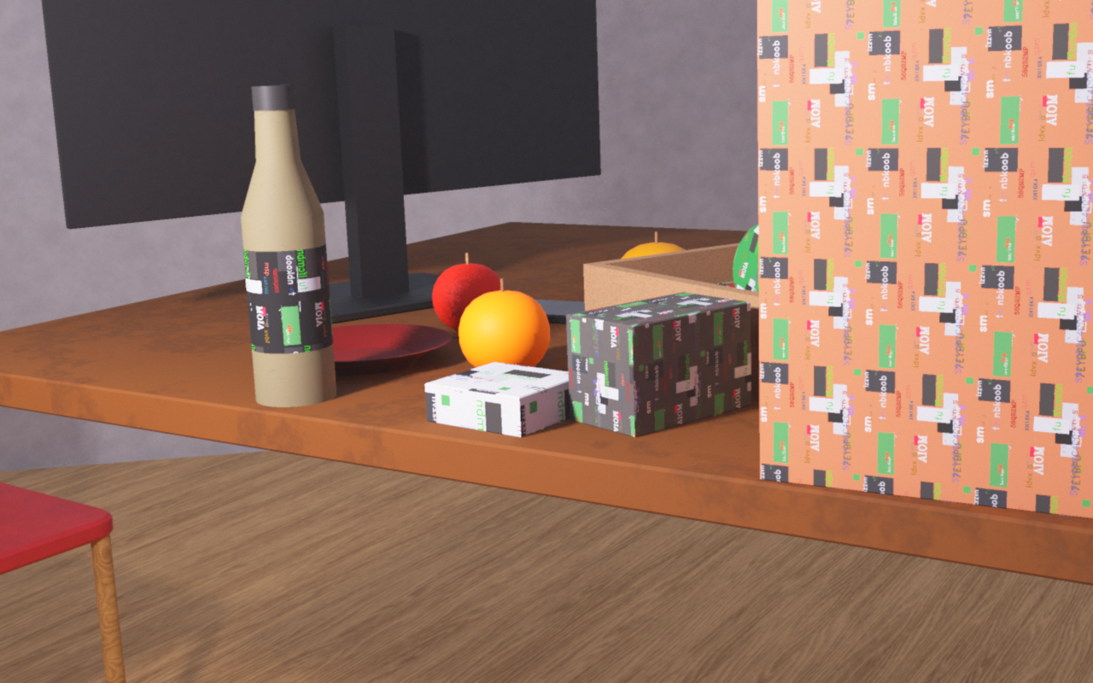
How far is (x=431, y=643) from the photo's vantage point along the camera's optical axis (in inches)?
102.43

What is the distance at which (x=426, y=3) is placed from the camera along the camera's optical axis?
1418 millimetres

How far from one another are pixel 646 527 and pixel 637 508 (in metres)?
2.385

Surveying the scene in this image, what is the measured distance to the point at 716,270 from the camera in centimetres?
119.7

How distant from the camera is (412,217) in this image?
3.877 metres

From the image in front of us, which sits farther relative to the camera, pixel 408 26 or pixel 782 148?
pixel 408 26

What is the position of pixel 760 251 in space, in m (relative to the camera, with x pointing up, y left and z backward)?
(0.050, -0.119, -0.766)

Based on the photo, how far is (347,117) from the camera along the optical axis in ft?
4.472

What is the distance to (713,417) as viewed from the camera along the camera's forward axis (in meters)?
0.931

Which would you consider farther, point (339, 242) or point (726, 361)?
point (339, 242)

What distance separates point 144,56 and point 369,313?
1.034 feet

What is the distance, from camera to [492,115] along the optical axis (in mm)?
1485

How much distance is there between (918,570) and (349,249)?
185.3 centimetres

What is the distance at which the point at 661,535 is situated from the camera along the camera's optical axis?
3.132 m

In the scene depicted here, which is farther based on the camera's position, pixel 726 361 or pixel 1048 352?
pixel 726 361

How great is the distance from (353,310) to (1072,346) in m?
0.782

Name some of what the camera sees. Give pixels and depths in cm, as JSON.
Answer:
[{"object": "box", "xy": [499, 399], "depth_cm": 90.5}]

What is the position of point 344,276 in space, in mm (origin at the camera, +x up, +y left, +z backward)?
(77, 238, -1614)
